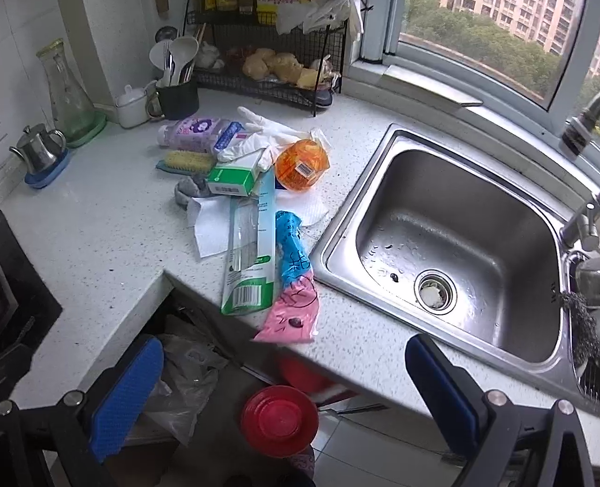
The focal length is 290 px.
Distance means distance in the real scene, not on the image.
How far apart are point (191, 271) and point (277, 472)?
0.862 metres

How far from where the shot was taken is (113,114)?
535 mm

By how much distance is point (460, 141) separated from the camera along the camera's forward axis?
1.802ft

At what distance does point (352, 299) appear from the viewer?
325mm

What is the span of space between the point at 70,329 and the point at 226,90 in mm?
617

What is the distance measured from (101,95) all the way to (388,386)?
81.8 cm

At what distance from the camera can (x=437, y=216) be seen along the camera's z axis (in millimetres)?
613

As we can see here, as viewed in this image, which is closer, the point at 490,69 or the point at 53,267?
the point at 53,267

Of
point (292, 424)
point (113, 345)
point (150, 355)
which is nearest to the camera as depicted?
point (150, 355)

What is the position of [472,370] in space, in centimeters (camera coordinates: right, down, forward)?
(20.8, 14.8, 27.5)

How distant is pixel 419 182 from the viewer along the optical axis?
57.6 cm

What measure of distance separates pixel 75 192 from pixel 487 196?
2.703 ft

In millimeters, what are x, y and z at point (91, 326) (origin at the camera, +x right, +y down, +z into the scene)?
(-264, 104, 284)

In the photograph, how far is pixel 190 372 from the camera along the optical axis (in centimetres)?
77.4

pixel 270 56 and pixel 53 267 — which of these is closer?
pixel 53 267

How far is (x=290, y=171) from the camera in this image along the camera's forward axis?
37.7 cm

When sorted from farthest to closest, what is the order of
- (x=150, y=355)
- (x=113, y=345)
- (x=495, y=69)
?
(x=495, y=69) → (x=113, y=345) → (x=150, y=355)

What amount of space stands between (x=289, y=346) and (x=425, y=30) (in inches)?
29.01

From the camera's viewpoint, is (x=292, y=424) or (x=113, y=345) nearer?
(x=113, y=345)

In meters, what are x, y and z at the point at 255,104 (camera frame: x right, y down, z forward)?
(-0.094, -0.309, 0.579)

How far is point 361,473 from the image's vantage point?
76.0cm

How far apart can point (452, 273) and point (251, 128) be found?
511mm

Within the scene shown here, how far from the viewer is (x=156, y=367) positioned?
9.2 cm
